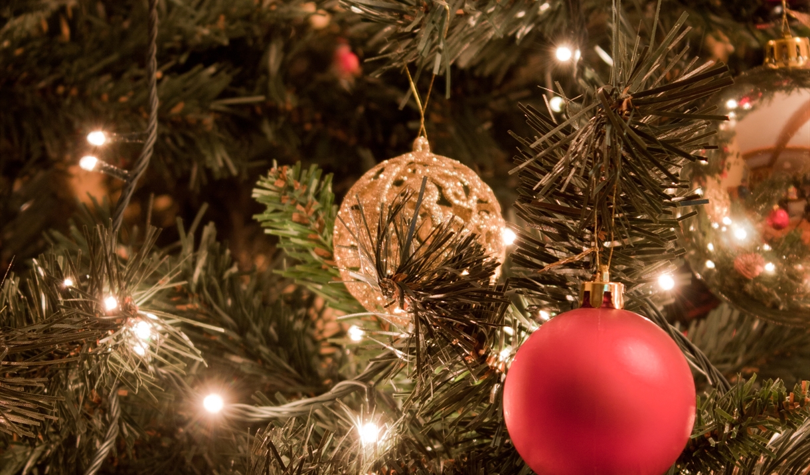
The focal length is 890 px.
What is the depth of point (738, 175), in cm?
32.3
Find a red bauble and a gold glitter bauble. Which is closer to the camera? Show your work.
Red bauble: at (599, 396), depth ≈ 24.1 cm
Gold glitter bauble: at (433, 210), depth ≈ 31.8 cm
Compare the depths: 24.1 < 31.8
Answer: red bauble
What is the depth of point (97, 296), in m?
0.298
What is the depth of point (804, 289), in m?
0.323
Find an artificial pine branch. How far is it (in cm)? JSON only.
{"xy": [305, 228], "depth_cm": 38.8}
